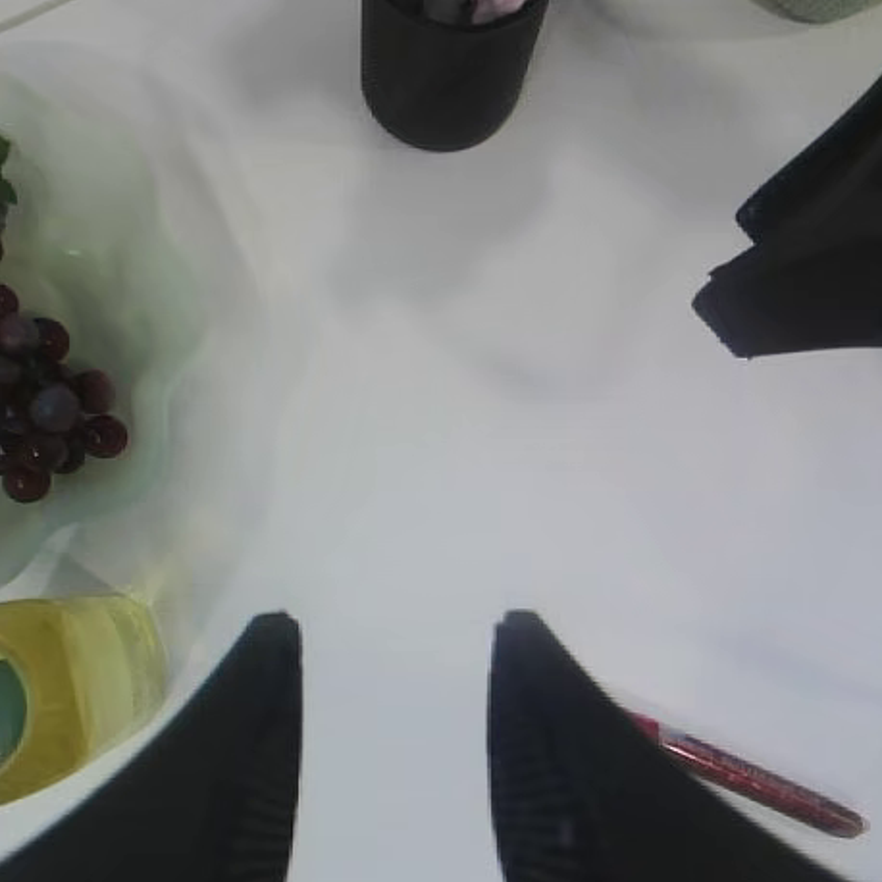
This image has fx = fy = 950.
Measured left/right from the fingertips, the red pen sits 5.3 inches to the right.
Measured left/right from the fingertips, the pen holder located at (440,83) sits 0.9 inches to the right.
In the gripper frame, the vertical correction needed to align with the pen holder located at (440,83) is 2.5 inches up.
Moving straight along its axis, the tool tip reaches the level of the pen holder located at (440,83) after 13.2 inches.
